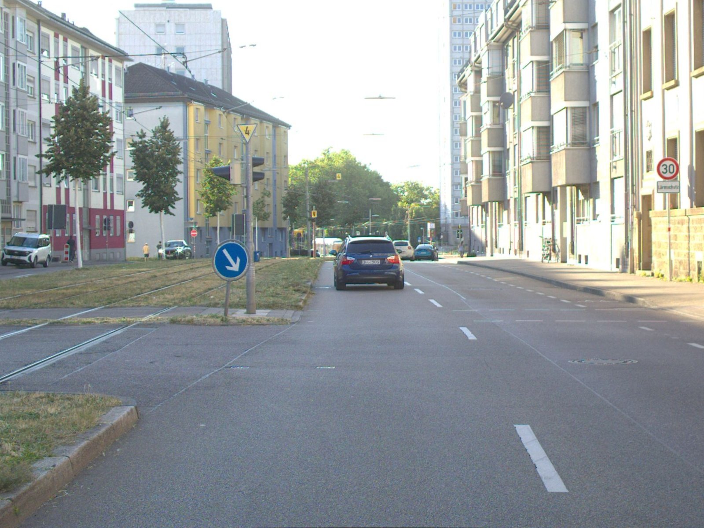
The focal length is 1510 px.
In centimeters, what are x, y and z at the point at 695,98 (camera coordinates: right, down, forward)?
(895, -430, 3923)

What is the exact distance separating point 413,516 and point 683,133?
34.2 metres

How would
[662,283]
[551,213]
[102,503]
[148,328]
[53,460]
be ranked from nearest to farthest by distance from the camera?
[102,503]
[53,460]
[148,328]
[662,283]
[551,213]

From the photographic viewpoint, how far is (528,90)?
3034 inches

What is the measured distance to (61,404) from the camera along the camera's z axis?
1221cm

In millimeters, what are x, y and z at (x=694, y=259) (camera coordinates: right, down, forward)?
(8992, -125, 39587)

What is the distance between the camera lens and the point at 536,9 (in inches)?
2598

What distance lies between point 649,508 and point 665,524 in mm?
493

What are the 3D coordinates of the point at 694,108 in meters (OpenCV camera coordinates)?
(8.95, -4.04, 39.35)

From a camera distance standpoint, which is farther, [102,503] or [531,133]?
[531,133]

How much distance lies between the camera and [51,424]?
1063 centimetres

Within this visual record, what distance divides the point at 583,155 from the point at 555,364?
37.2m

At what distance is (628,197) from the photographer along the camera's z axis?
1936 inches

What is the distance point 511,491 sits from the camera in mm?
8903

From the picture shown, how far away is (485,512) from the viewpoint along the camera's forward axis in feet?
27.1

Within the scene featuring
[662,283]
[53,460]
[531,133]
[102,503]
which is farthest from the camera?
[531,133]

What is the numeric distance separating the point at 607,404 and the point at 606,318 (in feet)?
44.7

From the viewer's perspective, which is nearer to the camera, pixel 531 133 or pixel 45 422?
pixel 45 422

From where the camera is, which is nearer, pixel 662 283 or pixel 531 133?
pixel 662 283

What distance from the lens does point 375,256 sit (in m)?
38.6

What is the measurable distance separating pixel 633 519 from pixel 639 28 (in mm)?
39725

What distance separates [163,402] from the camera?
13.1 metres

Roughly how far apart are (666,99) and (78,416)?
3430 centimetres
